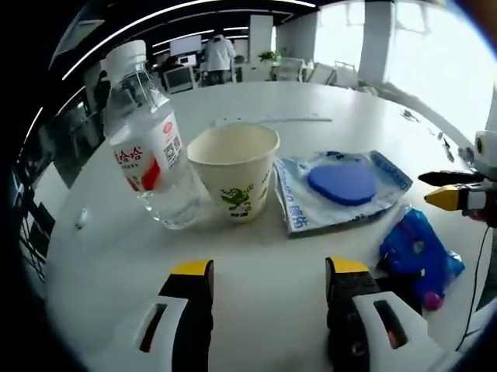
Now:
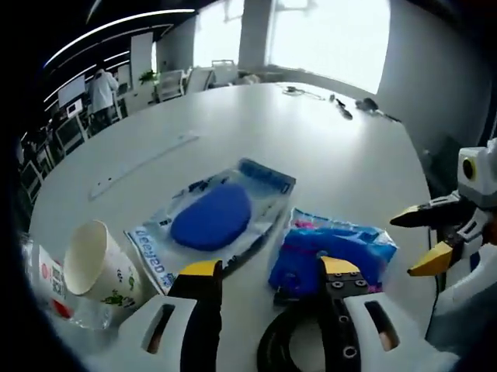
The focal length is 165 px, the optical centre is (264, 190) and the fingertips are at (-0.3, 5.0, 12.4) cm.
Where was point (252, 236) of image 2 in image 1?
[376, 207]
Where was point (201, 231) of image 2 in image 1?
[336, 186]
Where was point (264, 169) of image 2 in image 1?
[390, 165]
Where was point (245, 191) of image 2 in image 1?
[373, 175]
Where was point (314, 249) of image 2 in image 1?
[416, 238]
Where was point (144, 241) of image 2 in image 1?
[282, 171]
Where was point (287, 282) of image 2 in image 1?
[390, 255]
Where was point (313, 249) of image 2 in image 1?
[415, 237]
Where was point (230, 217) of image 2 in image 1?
[360, 187]
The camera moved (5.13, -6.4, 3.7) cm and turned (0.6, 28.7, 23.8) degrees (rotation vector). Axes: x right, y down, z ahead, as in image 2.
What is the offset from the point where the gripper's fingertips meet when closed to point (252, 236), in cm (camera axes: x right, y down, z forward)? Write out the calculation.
Same point in image 1: (376, 207)
Lens distortion: too large to triangulate
Depth ≈ 17.4 cm
Right of the camera ≈ -1.2 cm
Down from the camera ≈ 5.0 cm
Offset = (right, down, depth) − fingertips = (-1.2, 5.0, 17.4) − (-0.3, 5.0, 12.4) = (-0.9, 0.0, 5.0) cm
Is that point where the fingertips would close? no
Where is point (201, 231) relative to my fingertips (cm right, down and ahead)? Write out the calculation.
Same point in image 1: (336, 186)
Lens distortion: too large to triangulate
Depth ≈ 17.1 cm
Right of the camera ≈ -7.0 cm
Down from the camera ≈ 4.5 cm
Offset = (right, down, depth) − fingertips = (-7.0, 4.5, 17.1) − (-0.3, 5.0, 12.4) = (-6.7, -0.5, 4.7) cm
Is that point where the fingertips would close? no
